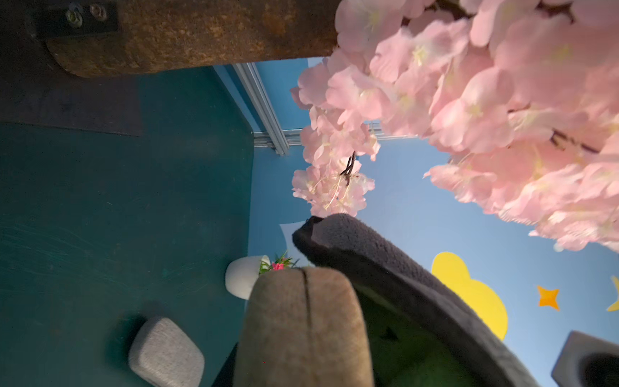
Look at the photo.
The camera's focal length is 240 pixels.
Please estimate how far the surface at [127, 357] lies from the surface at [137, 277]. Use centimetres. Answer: About 8.5 centimetres
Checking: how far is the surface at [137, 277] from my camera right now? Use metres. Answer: About 0.276 metres
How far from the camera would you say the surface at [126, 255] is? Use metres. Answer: About 0.262 metres
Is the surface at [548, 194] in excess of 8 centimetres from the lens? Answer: Yes
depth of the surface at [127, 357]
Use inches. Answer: About 10.1 inches
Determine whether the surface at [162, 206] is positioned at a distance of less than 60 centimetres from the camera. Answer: Yes
